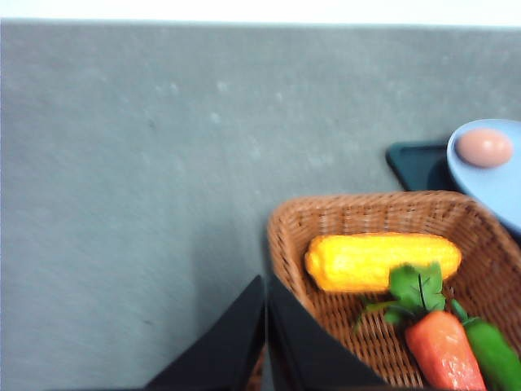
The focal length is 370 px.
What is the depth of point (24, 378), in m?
0.258
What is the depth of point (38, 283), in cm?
30.7
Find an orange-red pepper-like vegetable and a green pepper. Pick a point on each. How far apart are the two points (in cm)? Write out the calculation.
Orange-red pepper-like vegetable: pixel (438, 344), depth ≈ 25.3 cm
Green pepper: pixel (498, 360), depth ≈ 25.3 cm
Offset across the image ≈ 4.4 cm
Depth offset = 25.3 - 25.3 = 0.0 cm
Distance = √(offset across the image² + depth offset²) = √(4.4² + 0.0²) = 4.4 cm
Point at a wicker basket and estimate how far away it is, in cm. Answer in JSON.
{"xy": [485, 284], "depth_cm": 31.0}
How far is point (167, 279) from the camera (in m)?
0.322
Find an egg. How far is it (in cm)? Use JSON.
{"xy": [483, 147], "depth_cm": 46.0}
